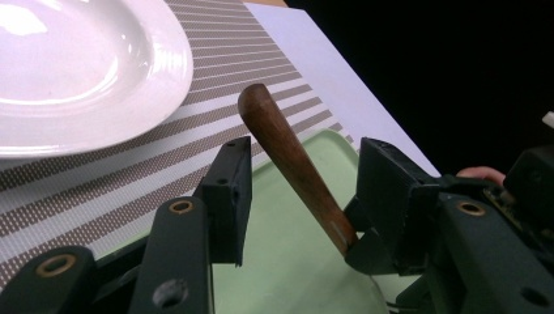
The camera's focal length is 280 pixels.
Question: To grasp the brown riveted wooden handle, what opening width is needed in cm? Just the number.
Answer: 1.1

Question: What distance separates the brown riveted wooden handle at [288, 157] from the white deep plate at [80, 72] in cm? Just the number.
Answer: 17.9

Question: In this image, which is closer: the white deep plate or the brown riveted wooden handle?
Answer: brown riveted wooden handle

